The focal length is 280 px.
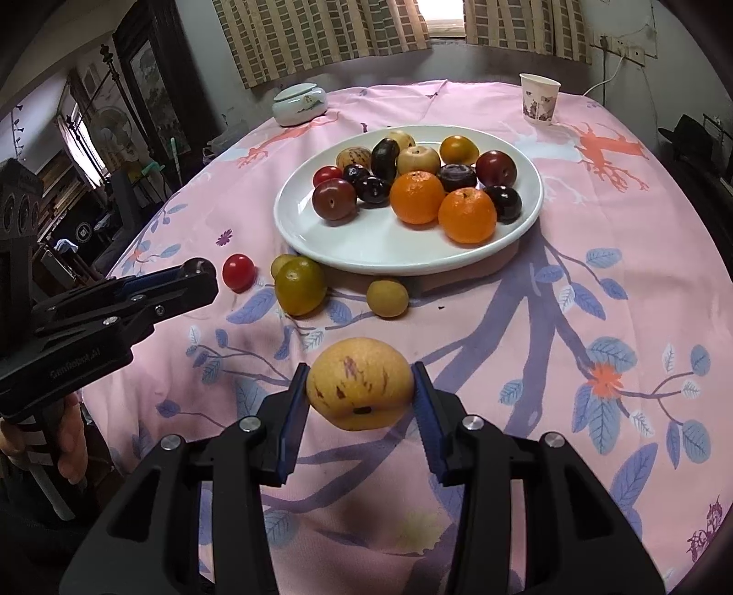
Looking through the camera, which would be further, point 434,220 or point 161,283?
point 434,220

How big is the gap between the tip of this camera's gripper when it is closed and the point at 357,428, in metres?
0.026

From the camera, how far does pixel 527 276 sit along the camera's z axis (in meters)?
0.182

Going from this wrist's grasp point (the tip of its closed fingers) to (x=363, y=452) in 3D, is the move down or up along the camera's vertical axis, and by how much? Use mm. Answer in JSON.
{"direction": "down", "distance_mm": 48}

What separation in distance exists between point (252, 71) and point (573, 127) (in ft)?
4.582

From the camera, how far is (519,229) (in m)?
0.165

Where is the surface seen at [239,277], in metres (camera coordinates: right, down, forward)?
(-0.110, -0.020, 0.233)

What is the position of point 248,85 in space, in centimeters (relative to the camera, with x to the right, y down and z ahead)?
(-57.5, -108.0, 103.0)

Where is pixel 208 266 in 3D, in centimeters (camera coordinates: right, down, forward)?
(-9.3, -2.0, 15.0)

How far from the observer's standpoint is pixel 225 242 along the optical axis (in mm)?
305

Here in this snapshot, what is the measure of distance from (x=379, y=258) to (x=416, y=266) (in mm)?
55

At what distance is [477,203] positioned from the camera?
181 millimetres

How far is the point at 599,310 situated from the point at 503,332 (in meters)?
0.082

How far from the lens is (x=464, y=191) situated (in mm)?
189

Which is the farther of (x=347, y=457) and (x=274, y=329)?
(x=274, y=329)

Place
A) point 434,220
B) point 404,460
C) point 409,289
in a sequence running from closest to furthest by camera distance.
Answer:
point 404,460, point 409,289, point 434,220

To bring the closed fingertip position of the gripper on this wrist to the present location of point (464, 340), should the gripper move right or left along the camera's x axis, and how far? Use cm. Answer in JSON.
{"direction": "right", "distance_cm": 6.2}

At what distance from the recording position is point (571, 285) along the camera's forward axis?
0.547 feet

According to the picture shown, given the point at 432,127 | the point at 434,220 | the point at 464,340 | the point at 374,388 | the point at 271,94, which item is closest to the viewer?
the point at 374,388

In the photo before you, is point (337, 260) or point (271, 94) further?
point (271, 94)

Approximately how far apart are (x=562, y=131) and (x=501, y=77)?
79.9 cm

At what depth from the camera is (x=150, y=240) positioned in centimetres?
37.4

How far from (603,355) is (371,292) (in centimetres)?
16.3

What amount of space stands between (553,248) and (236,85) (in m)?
1.706

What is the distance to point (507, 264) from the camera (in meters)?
0.193

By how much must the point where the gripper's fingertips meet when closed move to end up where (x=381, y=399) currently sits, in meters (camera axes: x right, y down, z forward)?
(0.006, 0.000, -0.030)

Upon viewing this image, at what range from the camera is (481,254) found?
0.532ft
